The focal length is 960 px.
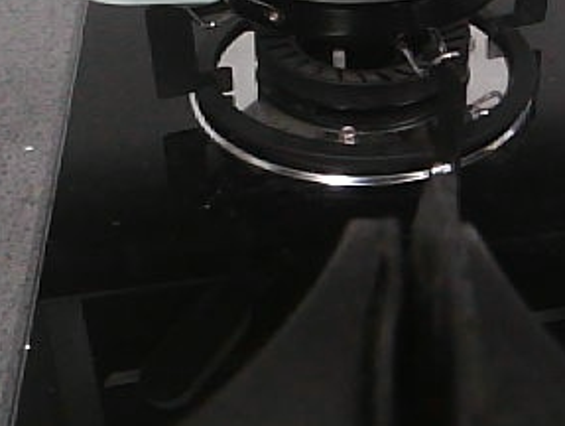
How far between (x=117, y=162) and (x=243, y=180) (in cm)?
6.1

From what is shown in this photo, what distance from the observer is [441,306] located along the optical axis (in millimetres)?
98

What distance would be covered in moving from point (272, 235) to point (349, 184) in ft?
0.14

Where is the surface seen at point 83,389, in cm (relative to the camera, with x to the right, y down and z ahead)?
(-6.8, 6.0, 36.4)

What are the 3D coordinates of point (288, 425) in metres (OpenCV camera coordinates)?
(0.001, 0.015, 0.076)

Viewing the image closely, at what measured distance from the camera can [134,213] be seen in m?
0.43

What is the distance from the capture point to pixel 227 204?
17.10 inches

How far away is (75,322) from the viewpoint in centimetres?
38.9

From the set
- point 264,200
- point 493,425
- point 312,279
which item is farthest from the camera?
point 264,200

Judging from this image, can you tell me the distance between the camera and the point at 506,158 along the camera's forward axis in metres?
0.45

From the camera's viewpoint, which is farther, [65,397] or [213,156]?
[213,156]

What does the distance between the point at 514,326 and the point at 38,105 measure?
1.462 ft

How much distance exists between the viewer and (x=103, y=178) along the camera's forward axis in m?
0.45

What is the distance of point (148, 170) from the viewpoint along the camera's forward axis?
45.7cm

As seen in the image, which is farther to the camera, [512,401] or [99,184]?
[99,184]

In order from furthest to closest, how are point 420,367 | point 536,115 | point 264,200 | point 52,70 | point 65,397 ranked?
point 52,70, point 536,115, point 264,200, point 65,397, point 420,367

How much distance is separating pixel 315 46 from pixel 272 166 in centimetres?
6.2

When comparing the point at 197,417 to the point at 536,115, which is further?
the point at 536,115

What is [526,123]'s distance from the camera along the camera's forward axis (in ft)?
1.53

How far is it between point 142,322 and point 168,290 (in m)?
0.02

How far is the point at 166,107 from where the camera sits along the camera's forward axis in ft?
1.62

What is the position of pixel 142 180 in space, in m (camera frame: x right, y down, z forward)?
(-0.062, -0.015, 0.452)

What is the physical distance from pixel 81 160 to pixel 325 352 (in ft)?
1.28
